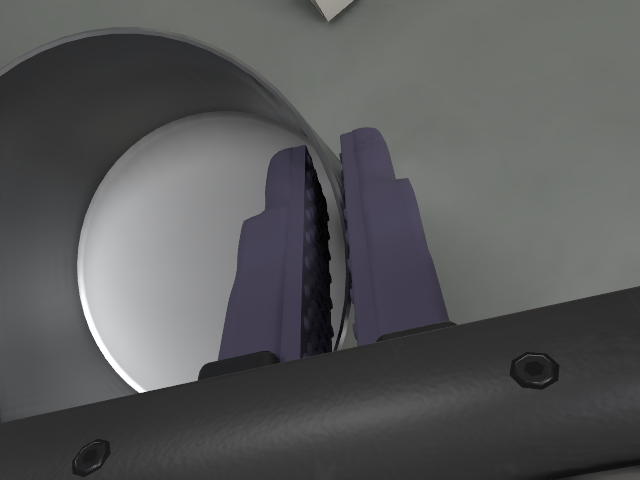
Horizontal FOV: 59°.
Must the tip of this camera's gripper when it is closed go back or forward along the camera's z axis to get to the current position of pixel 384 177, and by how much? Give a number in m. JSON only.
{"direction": "back", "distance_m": 0.029}

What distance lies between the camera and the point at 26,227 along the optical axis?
18.3cm

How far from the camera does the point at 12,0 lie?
331 millimetres

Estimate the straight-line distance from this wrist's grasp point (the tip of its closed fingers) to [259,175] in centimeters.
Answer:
5.6

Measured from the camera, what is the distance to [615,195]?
27.0 cm

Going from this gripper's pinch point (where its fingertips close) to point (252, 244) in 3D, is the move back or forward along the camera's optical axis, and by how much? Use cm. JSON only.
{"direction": "back", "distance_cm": 3.7}

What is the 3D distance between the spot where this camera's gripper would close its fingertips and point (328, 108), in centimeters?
15.3

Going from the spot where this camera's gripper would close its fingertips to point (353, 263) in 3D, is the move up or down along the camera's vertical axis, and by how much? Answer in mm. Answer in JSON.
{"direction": "down", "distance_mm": 23}

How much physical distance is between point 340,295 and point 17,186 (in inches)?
4.21

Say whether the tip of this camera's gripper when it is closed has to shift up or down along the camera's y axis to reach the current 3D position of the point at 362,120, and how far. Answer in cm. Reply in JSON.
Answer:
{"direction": "up", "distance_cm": 4.3}

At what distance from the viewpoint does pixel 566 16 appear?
27.7cm

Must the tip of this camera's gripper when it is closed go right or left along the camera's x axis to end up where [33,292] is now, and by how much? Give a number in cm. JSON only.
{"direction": "left", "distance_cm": 9.7}

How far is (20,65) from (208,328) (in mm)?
104

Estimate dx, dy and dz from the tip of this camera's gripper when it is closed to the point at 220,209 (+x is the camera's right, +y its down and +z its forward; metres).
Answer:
(-0.039, 0.007, 0.052)

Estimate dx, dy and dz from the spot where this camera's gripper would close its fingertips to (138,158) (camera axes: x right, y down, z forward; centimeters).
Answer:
(-7.0, -1.2, 5.8)

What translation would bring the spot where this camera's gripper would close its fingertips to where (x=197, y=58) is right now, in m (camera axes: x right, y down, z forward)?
(-0.034, -0.027, -0.009)

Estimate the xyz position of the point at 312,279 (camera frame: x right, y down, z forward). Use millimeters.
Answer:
(-1, 7, 108)

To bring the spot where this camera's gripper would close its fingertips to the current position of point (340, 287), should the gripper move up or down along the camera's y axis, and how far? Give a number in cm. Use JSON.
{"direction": "down", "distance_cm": 3.5}

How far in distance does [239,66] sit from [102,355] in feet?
0.426

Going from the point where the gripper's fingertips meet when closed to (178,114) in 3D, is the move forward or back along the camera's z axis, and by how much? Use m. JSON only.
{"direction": "forward", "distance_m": 0.050}
